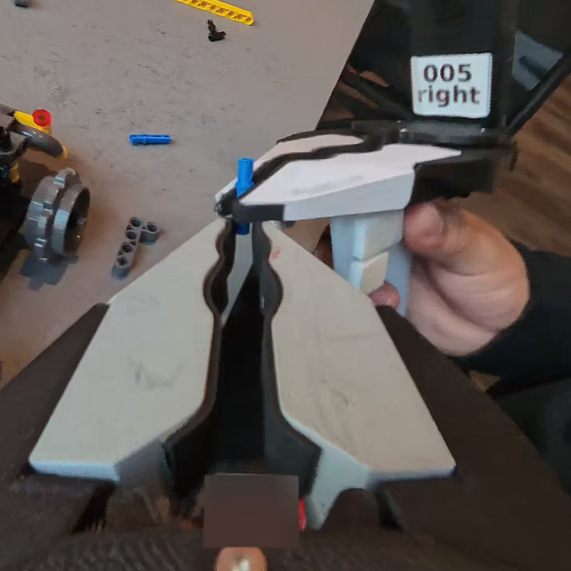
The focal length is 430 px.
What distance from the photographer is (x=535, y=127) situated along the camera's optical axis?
8.186 ft

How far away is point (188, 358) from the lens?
0.08 metres

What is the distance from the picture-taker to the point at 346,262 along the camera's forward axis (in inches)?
6.73

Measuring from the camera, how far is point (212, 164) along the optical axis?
0.26m

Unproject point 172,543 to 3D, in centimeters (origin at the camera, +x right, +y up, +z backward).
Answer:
(-1.4, -3.1, -5.3)

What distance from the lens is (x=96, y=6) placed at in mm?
291

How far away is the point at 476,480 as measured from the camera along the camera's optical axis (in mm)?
67

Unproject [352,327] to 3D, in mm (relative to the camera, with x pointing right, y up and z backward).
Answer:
(13, -8, -92)

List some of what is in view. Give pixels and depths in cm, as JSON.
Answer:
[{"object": "yellow beam", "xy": [212, 5], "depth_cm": 35.2}, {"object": "dark grey bracket", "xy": [134, 242], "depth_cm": 19.8}, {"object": "table", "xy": [120, 60], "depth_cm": 27.1}]

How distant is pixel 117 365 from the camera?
79 mm

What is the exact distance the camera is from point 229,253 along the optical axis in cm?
12.4
